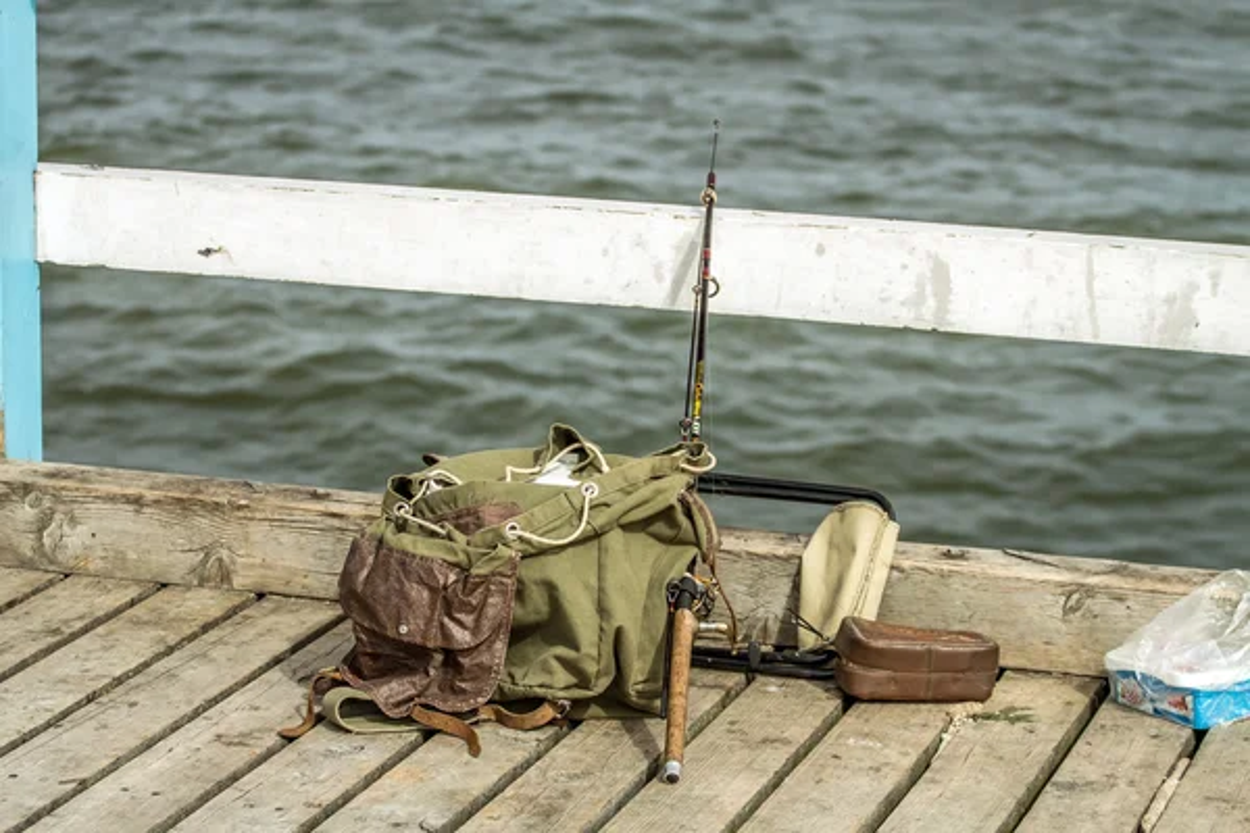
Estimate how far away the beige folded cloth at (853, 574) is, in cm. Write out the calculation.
Opposite edges: (862, 500), (823, 645)
Real size ≈ 23.2 cm
Size in the image = √((862 - 823)² + (645 - 500)²) = 150 px
Focal length ≈ 3840 px
Distance = focal length × real size / size in the image = 3840 × 23.2 / 150 = 593.9 cm
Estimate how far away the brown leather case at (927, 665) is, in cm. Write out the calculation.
Opposite edges: (836, 652), (998, 674)
Real size ≈ 24.1 cm
Size in the image = √((998 - 836)² + (674 - 652)²) = 163 px
Distance = focal length × real size / size in the image = 3840 × 24.1 / 163 = 567.8 cm
